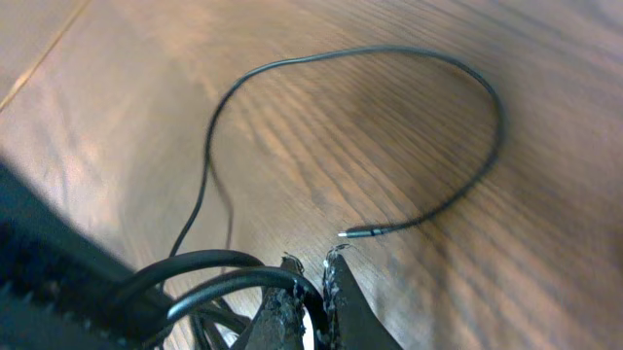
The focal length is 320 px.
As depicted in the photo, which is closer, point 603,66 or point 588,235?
point 588,235

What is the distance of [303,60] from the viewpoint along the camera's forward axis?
31.8 cm

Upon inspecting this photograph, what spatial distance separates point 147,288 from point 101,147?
43.8 centimetres

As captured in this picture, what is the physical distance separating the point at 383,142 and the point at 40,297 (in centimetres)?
22.6

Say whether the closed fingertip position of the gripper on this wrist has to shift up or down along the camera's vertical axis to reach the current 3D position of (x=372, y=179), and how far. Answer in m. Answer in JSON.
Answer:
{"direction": "up", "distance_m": 0.030}

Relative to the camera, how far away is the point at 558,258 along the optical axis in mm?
181

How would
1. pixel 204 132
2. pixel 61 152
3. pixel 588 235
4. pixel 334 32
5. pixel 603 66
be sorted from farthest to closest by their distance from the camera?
1. pixel 61 152
2. pixel 204 132
3. pixel 334 32
4. pixel 603 66
5. pixel 588 235

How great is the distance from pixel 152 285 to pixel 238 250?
0.693 ft

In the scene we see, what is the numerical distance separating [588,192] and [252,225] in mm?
238

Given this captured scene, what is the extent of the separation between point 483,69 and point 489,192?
0.095 m

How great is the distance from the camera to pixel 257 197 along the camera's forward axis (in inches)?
11.36

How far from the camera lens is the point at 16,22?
0.591 metres

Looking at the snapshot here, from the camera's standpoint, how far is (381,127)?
0.256 meters

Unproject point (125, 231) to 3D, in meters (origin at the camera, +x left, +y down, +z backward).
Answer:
(0.207, 0.066, -0.354)

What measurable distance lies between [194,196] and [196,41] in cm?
21.9

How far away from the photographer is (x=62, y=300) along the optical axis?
0.066m

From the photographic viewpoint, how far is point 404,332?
0.665 feet

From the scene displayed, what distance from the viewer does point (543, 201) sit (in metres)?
0.192

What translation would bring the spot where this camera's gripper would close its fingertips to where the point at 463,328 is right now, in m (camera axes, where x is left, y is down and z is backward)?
(-0.094, 0.059, -0.095)

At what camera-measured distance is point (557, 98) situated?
0.680 ft

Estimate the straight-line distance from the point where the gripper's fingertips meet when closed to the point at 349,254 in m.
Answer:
0.146

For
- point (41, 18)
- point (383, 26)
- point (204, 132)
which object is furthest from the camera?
point (41, 18)

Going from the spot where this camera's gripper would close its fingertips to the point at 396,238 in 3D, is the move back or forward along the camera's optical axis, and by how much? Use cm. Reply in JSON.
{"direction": "forward", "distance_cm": 12.9}

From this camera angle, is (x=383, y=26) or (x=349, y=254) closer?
(x=349, y=254)

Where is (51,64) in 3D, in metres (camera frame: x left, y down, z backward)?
(0.501, -0.212, -0.608)

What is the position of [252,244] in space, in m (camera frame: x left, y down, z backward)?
(0.049, 0.062, -0.275)
